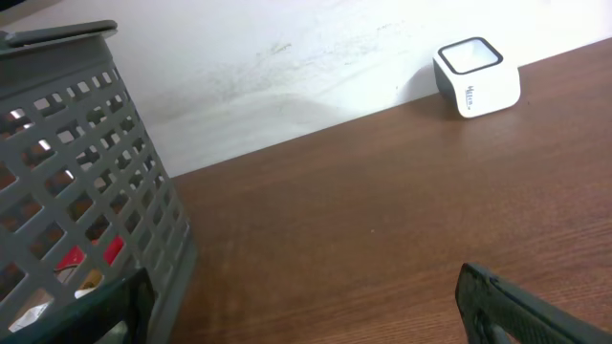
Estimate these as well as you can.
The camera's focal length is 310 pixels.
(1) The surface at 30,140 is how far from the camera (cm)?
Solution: 20.3 cm from the camera.
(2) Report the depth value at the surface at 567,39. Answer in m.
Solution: I'd estimate 0.552 m.
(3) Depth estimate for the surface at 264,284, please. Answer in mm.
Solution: About 328 mm.
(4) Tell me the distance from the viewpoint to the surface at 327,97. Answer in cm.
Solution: Its depth is about 60.7 cm.
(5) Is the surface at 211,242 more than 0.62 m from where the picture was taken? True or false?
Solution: False
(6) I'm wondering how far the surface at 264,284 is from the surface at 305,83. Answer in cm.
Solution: That's roughly 39.4 cm.
